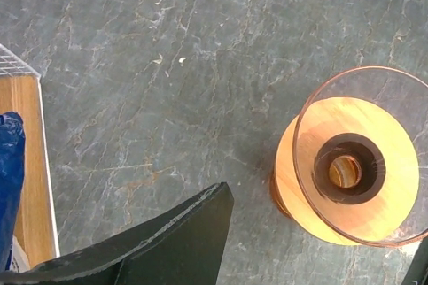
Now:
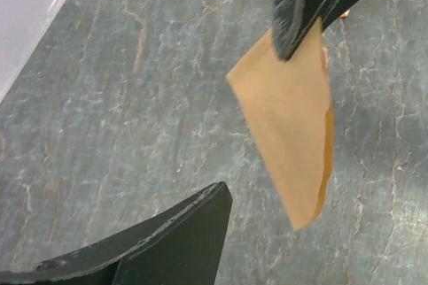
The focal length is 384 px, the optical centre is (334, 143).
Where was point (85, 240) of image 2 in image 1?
[69, 2]
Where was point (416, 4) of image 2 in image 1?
out of view
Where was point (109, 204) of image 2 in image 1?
out of view
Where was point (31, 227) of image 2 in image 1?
out of view
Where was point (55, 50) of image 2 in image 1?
out of view
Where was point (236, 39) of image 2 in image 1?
out of view
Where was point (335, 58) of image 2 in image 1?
out of view
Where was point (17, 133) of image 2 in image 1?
out of view
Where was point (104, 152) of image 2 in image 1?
out of view
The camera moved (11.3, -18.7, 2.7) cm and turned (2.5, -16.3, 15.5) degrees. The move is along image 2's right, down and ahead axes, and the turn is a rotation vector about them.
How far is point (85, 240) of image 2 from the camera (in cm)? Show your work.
In image 1: (69, 2)
Lens distortion: too large to triangulate
Depth by eye ≈ 46.3 cm
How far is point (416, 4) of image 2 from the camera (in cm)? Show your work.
In image 1: out of view, so can't triangulate
Depth by eye ≈ 52.0 cm
